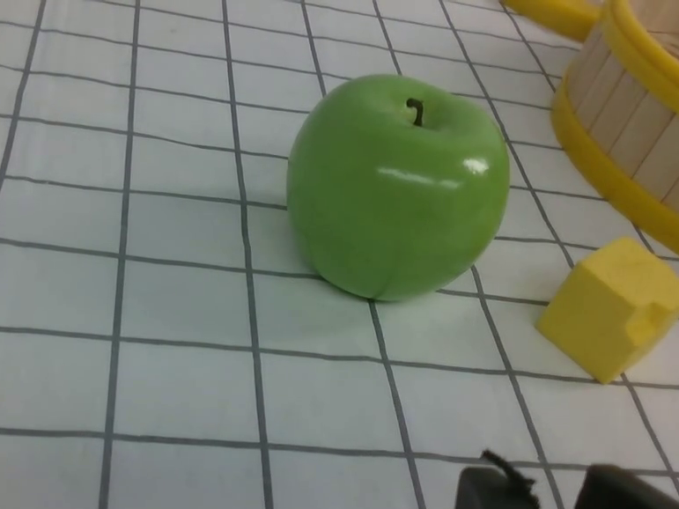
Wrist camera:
Operator: Looking at the yellow foam cube, how wide is it (millimetres)?
Robot: 40 mm
Operator: Give an estimate of the distance between the shiny green apple near (398, 185) and the yellow foam cube near (614, 307). Give it in millimetres.
Robot: 94 mm
